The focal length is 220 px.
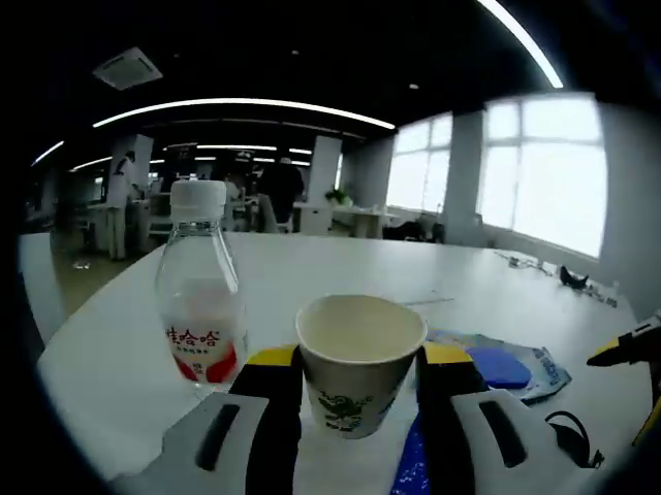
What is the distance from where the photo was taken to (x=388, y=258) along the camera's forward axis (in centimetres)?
69.5

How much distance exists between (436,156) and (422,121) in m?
0.90

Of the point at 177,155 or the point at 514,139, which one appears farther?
the point at 177,155

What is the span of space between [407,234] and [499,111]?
218.6 centimetres

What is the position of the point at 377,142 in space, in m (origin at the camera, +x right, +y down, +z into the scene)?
(0.629, -2.739, 4.932)

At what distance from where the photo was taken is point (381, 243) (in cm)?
91.6

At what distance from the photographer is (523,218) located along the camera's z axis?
6.205ft

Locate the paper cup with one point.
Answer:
(359, 361)

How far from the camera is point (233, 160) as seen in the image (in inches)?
101.89

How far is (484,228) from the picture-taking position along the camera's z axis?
2.38 meters

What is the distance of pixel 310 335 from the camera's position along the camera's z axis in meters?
0.11

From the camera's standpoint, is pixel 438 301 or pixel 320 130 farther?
pixel 320 130

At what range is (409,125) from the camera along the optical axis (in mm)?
3805

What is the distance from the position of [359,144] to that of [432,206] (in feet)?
11.44

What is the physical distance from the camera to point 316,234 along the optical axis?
306.2cm

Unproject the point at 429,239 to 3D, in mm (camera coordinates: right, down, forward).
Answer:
(939, -165, 2562)

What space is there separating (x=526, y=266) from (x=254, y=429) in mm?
1280

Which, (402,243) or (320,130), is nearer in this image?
(402,243)

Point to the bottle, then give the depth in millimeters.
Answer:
(201, 294), 88 millimeters
